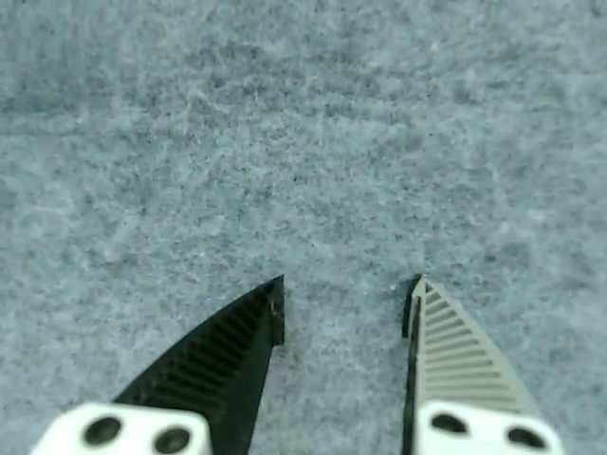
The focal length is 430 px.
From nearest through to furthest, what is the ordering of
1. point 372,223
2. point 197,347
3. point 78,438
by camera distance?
point 78,438, point 197,347, point 372,223

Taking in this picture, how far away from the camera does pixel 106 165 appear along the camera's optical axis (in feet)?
0.398

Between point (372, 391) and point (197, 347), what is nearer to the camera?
point (197, 347)

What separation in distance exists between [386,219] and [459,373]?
1.76 inches

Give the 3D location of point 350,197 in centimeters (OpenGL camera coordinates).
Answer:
(1.3, 0.8, -11.5)

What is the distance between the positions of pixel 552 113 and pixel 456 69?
0.026m

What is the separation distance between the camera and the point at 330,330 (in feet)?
0.404

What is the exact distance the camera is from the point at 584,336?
0.116 meters

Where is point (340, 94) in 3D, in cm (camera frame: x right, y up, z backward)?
(1.0, 3.4, -11.1)

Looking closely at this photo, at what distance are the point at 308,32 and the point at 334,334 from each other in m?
0.082

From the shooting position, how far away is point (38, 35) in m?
0.116

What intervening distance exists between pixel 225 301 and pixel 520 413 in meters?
0.079

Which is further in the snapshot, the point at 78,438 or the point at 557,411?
the point at 557,411

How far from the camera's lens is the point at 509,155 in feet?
0.360

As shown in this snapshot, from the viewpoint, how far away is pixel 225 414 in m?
0.081

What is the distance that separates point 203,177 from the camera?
4.68 inches

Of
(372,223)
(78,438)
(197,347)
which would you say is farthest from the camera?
(372,223)

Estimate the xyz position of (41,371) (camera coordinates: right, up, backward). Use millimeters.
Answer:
(-83, -46, -136)

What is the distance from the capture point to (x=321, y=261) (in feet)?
0.392

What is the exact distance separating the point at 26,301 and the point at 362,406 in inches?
4.22

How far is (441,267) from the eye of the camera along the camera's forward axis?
0.382 feet
